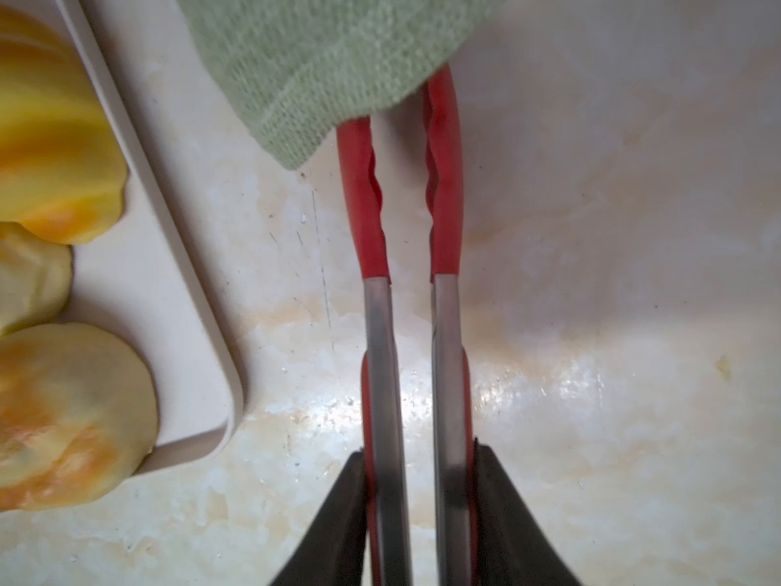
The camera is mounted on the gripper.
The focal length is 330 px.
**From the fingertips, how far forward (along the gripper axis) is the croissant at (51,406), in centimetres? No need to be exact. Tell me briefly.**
The along-axis distance from the fingertips to the croissant at (51,406) works out to 4cm.

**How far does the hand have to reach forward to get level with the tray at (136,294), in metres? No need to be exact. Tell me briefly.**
The approach-axis offset between the TCP and the tray at (136,294) is 0.08m.

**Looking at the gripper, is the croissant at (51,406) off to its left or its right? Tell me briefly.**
The lateral correction needed for the croissant at (51,406) is to the left.

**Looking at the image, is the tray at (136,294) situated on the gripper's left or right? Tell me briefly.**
To bring the tool in line with the tray at (136,294), nudge it left.

